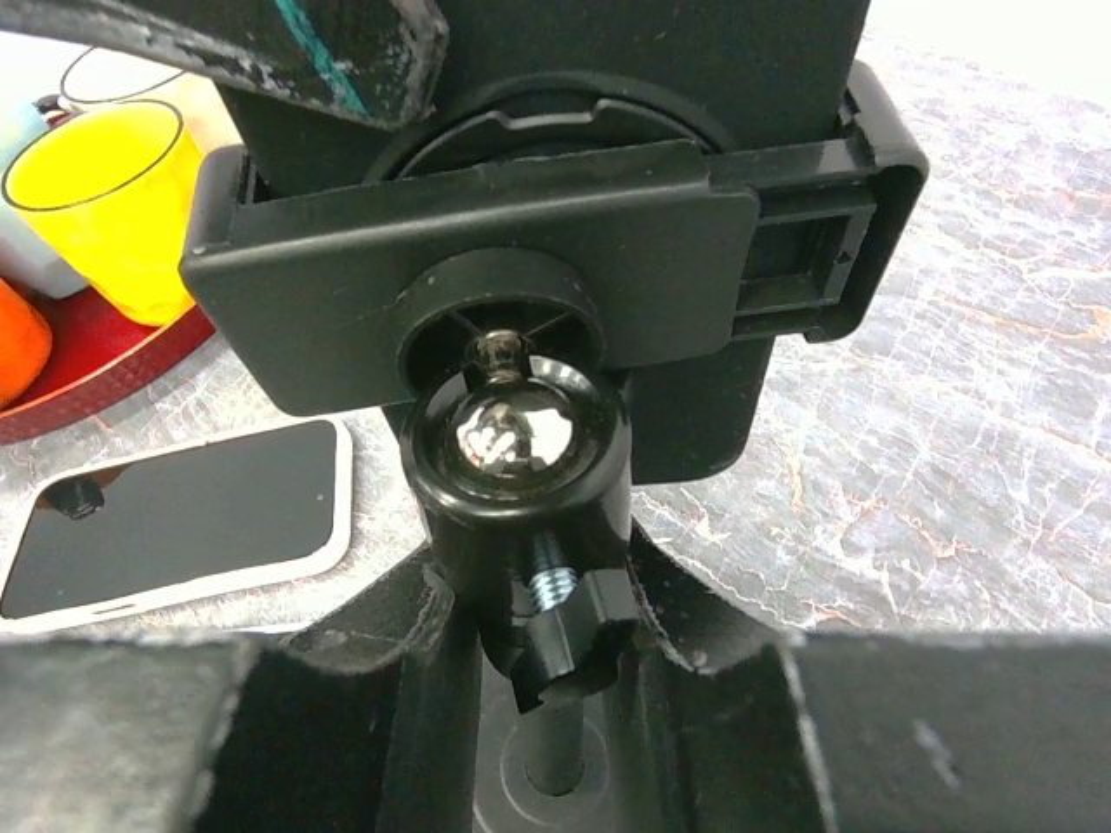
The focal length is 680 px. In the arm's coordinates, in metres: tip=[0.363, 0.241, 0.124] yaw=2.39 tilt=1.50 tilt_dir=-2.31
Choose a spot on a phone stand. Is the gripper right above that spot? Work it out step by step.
Phone stand: at (504, 261)
Spot straight below the gripper: (543, 513)
Gap right in the image ≈ 0.006 m (as if seen from straight overhead; perspective puts the point's pixel left of the landing spot)
Gap up in the image ≈ -0.009 m (as if seen from straight overhead; perspective puts the point's pixel above the landing spot)
Image right, in the arm's axes = (cos(yaw), sin(yaw)) = (cos(2.39), sin(2.39)) = (-0.731, 0.683)
Image up, in the arm's axes = (-sin(yaw), cos(yaw)) = (-0.683, -0.731)
Move = gap right × image right + gap up × image up = 0.006 × (-0.731, 0.683) + (-0.009) × (-0.683, -0.731) = (0.002, 0.011) m
New position = tip + move = (0.363, 0.241) + (0.002, 0.011) = (0.365, 0.252) m
Length of the move = √(0.002² + 0.011²) = 0.011 m
Lined up (within 0.02 m)? 0.011 < 0.02, so yes
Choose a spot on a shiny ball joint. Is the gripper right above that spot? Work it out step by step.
Shiny ball joint: at (516, 438)
Spot straight below the gripper: (543, 513)
Gap right in the image ≈ 0.005 m (as if seen from straight overhead; perspective puts the point's pixel left of the landing spot)
Gap up in the image ≈ -0.026 m (as if seen from straight overhead; perspective puts the point's pixel above the landing spot)
Image right, in the arm's axes = (cos(yaw), sin(yaw)) = (cos(2.39), sin(2.39)) = (-0.731, 0.683)
Image up, in the arm's axes = (-sin(yaw), cos(yaw)) = (-0.683, -0.731)
Move = gap right × image right + gap up × image up = 0.005 × (-0.731, 0.683) + (-0.026) × (-0.683, -0.731) = (0.014, 0.022) m
New position = tip + move = (0.363, 0.241) + (0.014, 0.022) = (0.377, 0.263) m
Length of the move = √(0.014² + 0.022²) = 0.026 m
Lined up (within 0.02 m)? 0.026 ≥ 0.02, so no
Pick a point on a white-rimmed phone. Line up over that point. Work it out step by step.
White-rimmed phone: at (191, 512)
Spot straight below the gripper: (543, 513)
Gap right in the image ≈ -0.168 m
Gap up in the image ≈ 0.068 m
Image right, in the arm's axes = (cos(yaw), sin(yaw)) = (cos(2.39), sin(2.39)) = (-0.731, 0.683)
Image up, in the arm's axes = (-sin(yaw), cos(yaw)) = (-0.683, -0.731)
Move = gap right × image right + gap up × image up = -0.168 × (-0.731, 0.683) + 0.068 × (-0.683, -0.731) = (0.076, -0.164) m
New position = tip + move = (0.363, 0.241) + (0.076, -0.164) = (0.439, 0.077) m
Length of the move = √(0.076² + (-0.164)²) = 0.181 m
Lined up to begin with (within 0.02 m)? 0.181 ≥ 0.02, so no
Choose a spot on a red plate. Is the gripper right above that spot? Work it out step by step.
Red plate: at (87, 400)
Spot straight below the gripper: (543, 513)
Gap right in the image ≈ -0.244 m
Gap up in the image ≈ 0.136 m
Image right, in the arm's axes = (cos(yaw), sin(yaw)) = (cos(2.39), sin(2.39)) = (-0.731, 0.683)
Image up, in the arm's axes = (-sin(yaw), cos(yaw)) = (-0.683, -0.731)
Move = gap right × image right + gap up × image up = -0.244 × (-0.731, 0.683) + 0.136 × (-0.683, -0.731) = (0.085, -0.266) m
New position = tip + move = (0.363, 0.241) + (0.085, -0.266) = (0.448, -0.025) m
Length of the move = √(0.085² + (-0.266)²) = 0.279 m
Lined up (within 0.02 m)? 0.279 ≥ 0.02, so no
